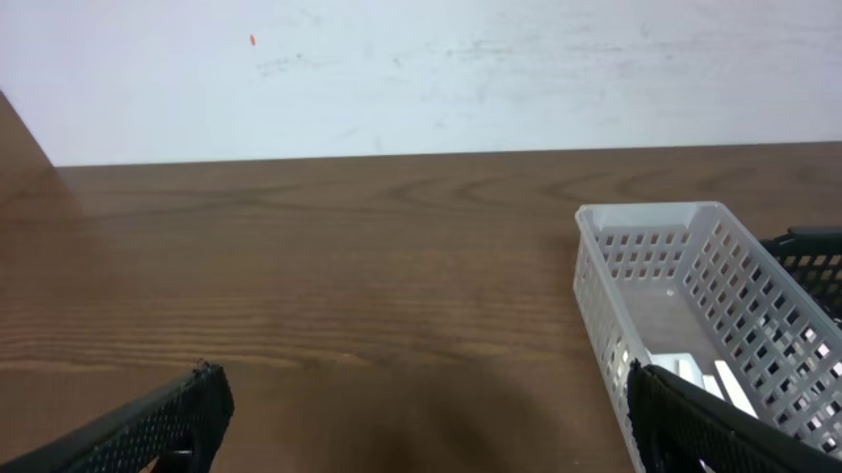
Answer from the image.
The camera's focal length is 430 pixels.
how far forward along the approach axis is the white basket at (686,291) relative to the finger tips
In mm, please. 268 millimeters
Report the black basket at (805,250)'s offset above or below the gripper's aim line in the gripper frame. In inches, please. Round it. 3 inches down
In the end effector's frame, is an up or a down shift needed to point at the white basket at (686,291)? Down
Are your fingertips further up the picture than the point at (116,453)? Yes
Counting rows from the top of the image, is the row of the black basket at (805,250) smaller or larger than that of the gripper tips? Smaller
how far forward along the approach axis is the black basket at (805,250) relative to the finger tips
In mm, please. 227 millimeters
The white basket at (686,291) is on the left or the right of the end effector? Right
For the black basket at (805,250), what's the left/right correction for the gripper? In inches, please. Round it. 12 inches right
